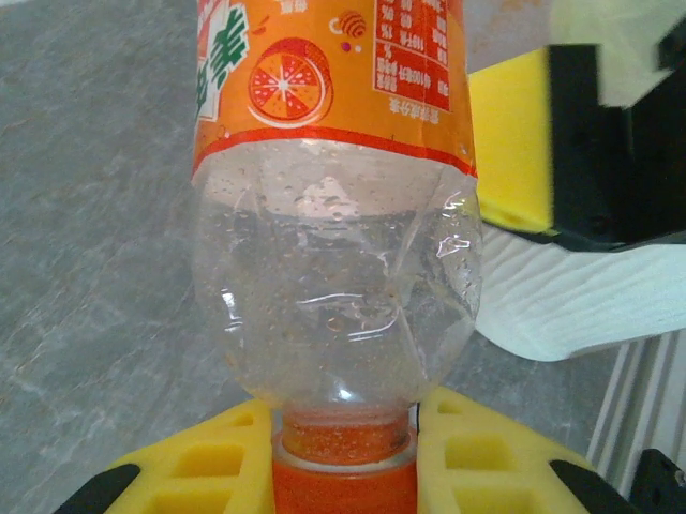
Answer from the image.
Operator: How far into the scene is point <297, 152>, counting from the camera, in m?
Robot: Around 0.070 m
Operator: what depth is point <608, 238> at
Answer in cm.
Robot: Around 12.7 cm
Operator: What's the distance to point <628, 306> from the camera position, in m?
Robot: Around 0.297 m
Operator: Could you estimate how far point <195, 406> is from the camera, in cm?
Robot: Around 30.0 cm
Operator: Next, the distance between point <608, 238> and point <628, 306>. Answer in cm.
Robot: Around 21.5 cm
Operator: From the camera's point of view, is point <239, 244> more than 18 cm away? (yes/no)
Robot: No
